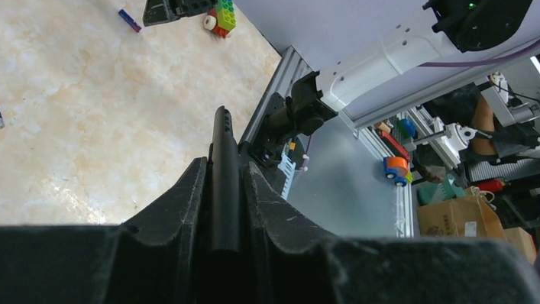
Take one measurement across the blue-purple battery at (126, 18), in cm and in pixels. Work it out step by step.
Actual size ≈ 4.5 cm
Endpoints: (119, 10), (139, 31)
Size in pixels = √((139 − 119)² + (31 − 10)²) = 29 px
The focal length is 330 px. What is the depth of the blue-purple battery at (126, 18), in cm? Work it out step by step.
Depth = focal length × actual size ÷ size in pixels = 330 × 4.5 ÷ 29 = 51.2 cm
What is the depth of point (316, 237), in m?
0.07
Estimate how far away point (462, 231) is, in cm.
257.0
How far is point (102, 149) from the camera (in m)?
0.43
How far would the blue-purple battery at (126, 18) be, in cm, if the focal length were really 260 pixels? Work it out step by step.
Depth = focal length × actual size ÷ size in pixels = 260 × 4.5 ÷ 29 = 40.3 cm
